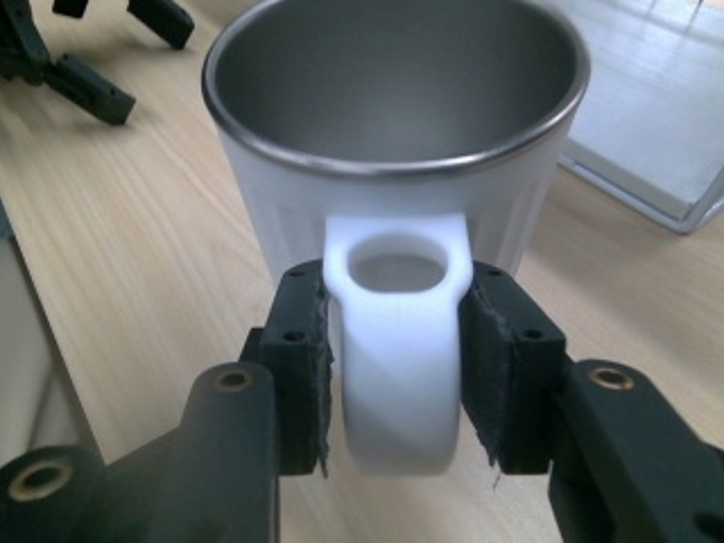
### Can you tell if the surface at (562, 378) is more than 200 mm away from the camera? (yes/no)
No

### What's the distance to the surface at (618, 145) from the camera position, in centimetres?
21.7 cm

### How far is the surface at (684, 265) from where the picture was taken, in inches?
7.6 in

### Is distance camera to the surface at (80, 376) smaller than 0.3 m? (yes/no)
Yes

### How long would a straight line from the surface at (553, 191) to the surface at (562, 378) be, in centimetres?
16.7 cm

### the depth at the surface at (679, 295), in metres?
0.185 m

